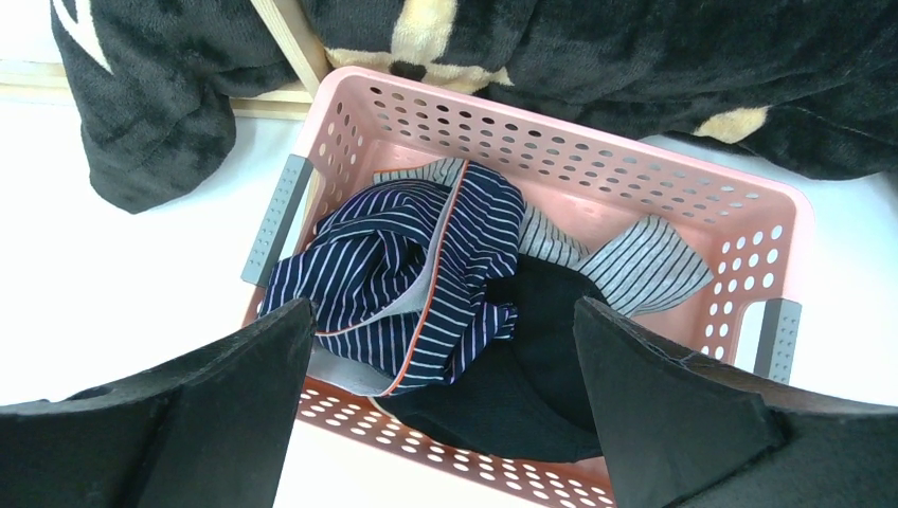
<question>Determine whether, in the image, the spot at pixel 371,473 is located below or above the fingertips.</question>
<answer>below</answer>
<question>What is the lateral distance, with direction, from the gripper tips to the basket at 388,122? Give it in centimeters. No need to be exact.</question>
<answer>4 centimeters to the left</answer>
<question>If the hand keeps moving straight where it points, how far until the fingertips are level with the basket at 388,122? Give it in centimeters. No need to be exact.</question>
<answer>20 centimeters</answer>
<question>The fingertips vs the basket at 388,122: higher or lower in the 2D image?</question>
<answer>lower</answer>
